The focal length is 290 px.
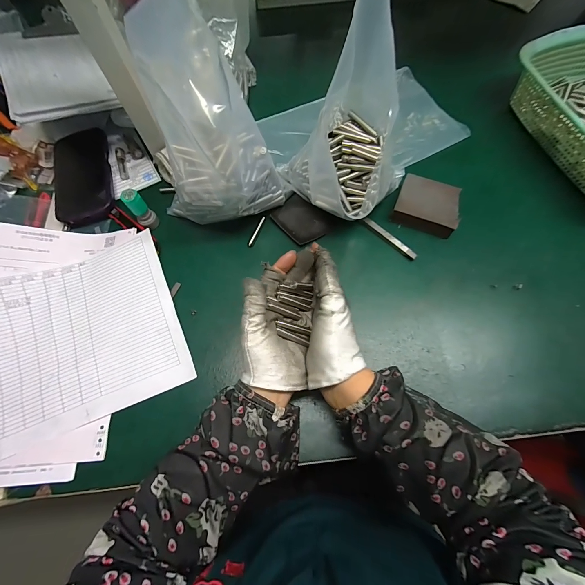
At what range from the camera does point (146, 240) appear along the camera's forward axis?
0.380m

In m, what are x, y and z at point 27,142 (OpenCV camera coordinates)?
(-0.429, -0.242, 0.465)

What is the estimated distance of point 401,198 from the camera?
0.391 m

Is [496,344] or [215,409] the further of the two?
[496,344]

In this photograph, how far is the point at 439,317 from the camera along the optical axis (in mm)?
347

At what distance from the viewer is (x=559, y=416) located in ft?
1.005

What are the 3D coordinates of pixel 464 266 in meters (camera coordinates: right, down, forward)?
(0.226, -0.034, 0.379)

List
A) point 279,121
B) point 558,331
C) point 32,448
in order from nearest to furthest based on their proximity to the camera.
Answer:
point 32,448 < point 558,331 < point 279,121

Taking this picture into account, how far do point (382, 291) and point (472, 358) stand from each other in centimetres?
12.5

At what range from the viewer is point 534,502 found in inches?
8.61

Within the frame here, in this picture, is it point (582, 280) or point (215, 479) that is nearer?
point (215, 479)

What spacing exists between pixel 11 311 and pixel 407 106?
0.638m

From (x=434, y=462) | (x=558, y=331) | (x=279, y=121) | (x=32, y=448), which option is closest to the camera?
(x=434, y=462)

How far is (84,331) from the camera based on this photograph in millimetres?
350

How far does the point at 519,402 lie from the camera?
311 millimetres

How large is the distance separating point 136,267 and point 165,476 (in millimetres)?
247

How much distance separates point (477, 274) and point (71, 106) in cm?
58.2

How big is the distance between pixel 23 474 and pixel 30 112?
0.429m

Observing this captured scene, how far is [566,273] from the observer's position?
364 millimetres

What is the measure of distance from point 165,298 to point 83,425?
15.8cm

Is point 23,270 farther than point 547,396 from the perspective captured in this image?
Yes

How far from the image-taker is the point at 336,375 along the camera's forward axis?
24.9 centimetres

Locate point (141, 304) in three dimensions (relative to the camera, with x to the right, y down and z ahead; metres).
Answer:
(-0.186, 0.014, 0.356)
